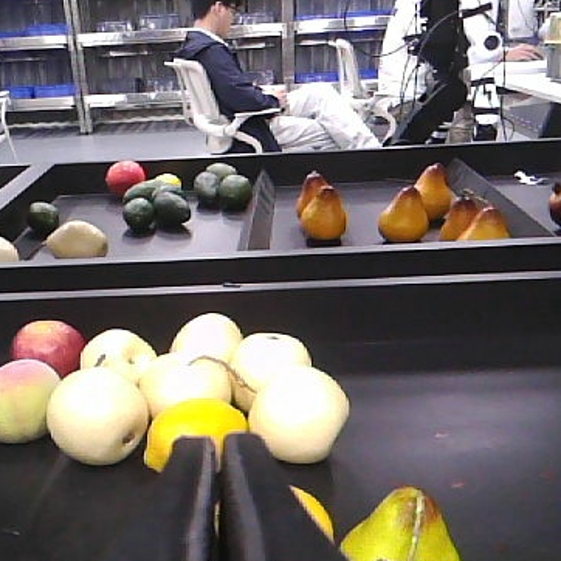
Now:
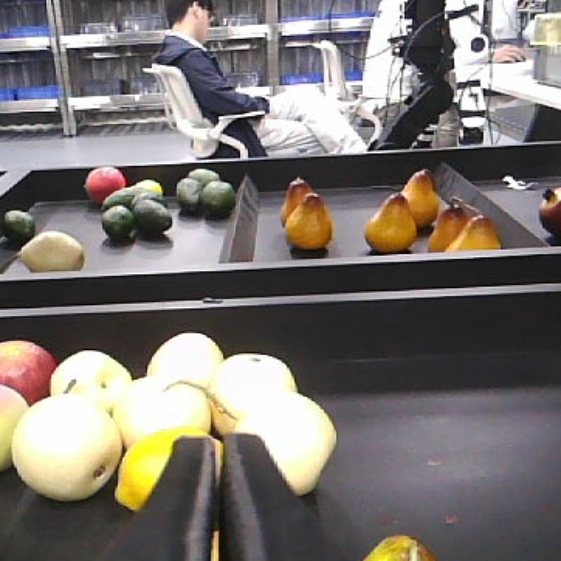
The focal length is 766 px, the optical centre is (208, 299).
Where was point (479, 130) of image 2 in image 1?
[493, 128]
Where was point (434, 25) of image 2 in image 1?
[448, 23]
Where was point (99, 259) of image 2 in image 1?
[122, 248]
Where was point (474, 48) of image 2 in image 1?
[488, 46]
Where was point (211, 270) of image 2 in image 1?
[229, 257]
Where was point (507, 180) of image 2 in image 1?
[519, 175]
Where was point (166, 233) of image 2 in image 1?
[185, 224]
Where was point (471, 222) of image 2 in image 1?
[482, 213]
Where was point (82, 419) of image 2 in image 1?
[111, 390]
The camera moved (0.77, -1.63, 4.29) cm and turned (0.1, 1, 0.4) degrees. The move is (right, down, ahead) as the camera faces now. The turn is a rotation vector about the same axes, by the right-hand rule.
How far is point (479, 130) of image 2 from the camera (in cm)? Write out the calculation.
In image 1: (493, 128)
Lens distortion: small
Corrected for the turn = (493, 128) rotated by (-0.1, -1, -0.4) degrees = (477, 129)
Disparity in x = 477 - 479 = -2 px, too small to triangulate
Depth: about 221.4 cm
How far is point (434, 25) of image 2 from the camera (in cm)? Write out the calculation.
In image 1: (448, 23)
Lens distortion: small
Corrected for the turn = (448, 23) rotated by (-0.1, -1, -0.4) degrees = (431, 24)
Disparity in x = 431 - 434 = -3 px, too small to triangulate
Depth: about 227.5 cm
